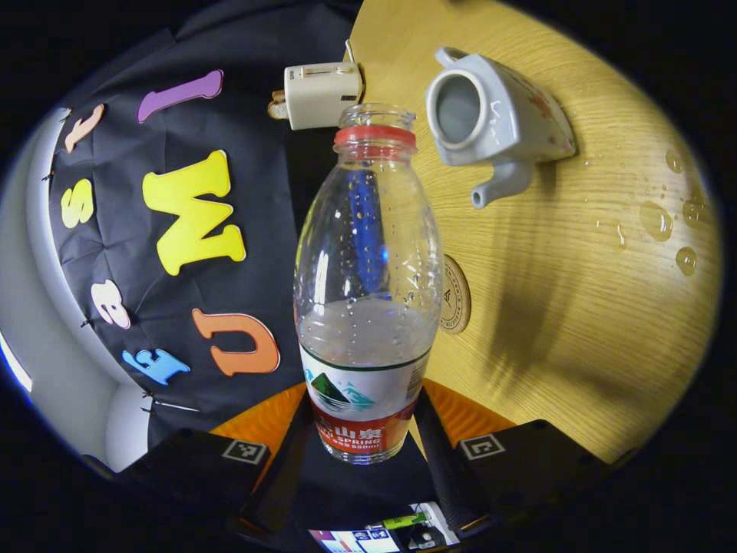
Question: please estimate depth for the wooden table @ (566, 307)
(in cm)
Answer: 12.2cm.

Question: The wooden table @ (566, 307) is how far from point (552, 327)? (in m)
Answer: 0.023m.

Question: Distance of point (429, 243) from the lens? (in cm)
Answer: 8.6cm.

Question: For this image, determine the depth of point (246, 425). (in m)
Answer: 0.080m.

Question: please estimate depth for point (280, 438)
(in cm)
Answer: 7.4cm.

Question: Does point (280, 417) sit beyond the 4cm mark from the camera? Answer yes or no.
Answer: Yes.

